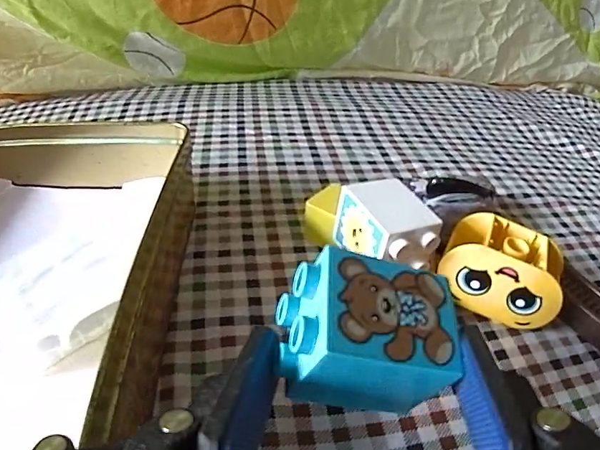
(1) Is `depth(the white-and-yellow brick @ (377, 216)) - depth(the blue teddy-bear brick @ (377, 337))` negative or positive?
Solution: positive
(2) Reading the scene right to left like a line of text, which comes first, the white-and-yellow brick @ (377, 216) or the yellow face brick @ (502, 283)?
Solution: the yellow face brick
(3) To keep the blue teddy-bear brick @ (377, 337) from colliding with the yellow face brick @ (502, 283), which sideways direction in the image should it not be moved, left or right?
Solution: right
